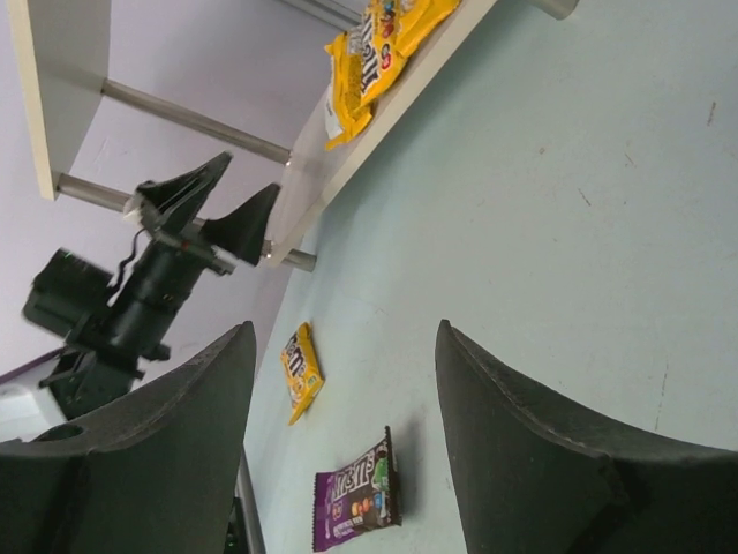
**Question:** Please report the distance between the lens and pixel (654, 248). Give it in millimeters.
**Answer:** 222 millimeters or so.

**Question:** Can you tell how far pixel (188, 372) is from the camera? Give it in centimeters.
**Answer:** Roughly 10.1 centimeters from the viewpoint.

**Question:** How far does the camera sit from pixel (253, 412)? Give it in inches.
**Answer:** Approximately 30.9 inches.

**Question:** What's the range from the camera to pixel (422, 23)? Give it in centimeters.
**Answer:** Pixel (422, 23) sits about 34.0 centimeters away.

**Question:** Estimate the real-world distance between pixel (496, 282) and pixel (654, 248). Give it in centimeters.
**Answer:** Around 10.7 centimeters, point to point.

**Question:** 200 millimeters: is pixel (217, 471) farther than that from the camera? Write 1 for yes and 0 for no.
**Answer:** 0

